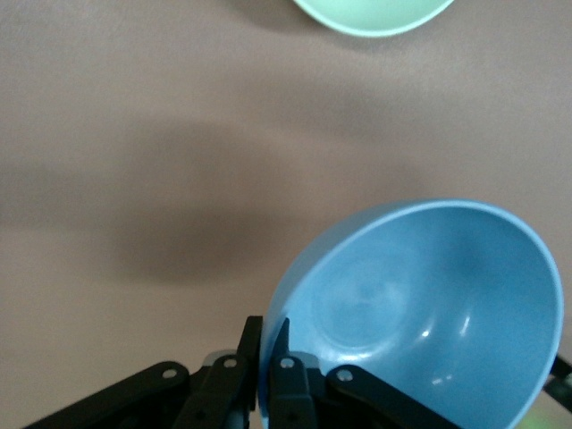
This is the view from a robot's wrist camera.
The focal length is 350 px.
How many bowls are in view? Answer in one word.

Two

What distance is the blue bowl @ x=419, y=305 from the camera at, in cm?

Somewhere near 18.1 centimetres.

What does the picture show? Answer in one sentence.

A black gripper holds a tilted blue bowl above a beige surface, with part of a pale green bowl at the top edge.

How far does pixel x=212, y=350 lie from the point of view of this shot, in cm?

Estimated at 33.8 centimetres.

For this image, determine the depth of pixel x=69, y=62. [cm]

Pixel x=69, y=62 sits about 20.9 centimetres away.

